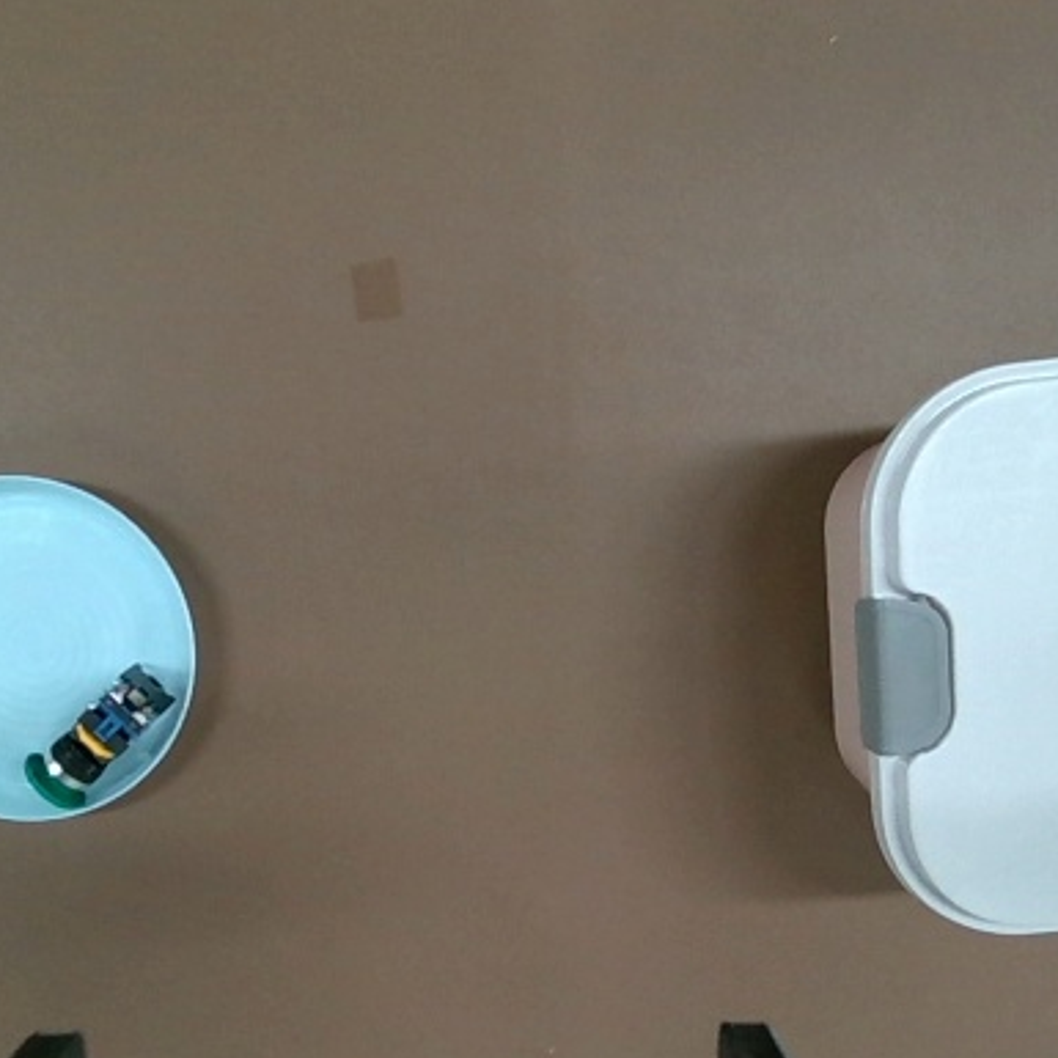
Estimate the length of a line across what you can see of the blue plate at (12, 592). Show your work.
True span ≈ 18.4 cm
Opposite edges: (20, 476), (20, 820)
Apparent span = 820 - 476 = 344 px
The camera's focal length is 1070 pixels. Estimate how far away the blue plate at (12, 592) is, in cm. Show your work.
Depth = focal length × true span / apparent span = 1070 × 18.4 / 344 = 57.2 cm
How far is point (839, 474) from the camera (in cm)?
56.8
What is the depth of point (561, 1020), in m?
0.609
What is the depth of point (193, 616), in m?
0.577
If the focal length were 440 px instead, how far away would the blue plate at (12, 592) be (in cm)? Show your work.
Depth = focal length × true span / apparent span = 440 × 18.4 / 344 = 23.5 cm
